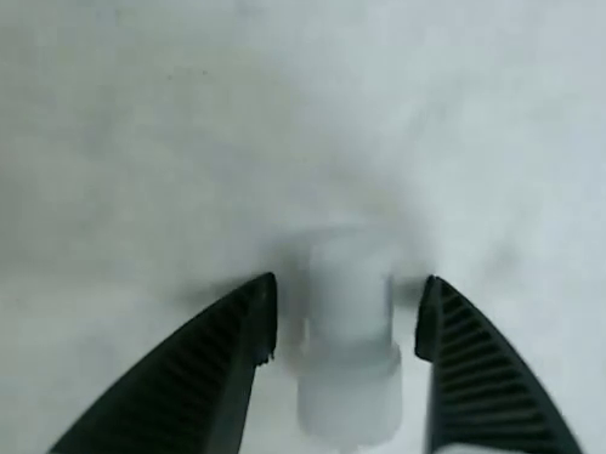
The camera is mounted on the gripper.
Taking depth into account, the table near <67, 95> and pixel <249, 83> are 4.1 cm apart.
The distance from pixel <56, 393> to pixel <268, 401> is 5.6 cm.
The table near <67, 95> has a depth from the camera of 12.7 cm.
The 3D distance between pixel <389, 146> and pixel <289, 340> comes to 5.9 cm.
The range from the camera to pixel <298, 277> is 14.4 cm.
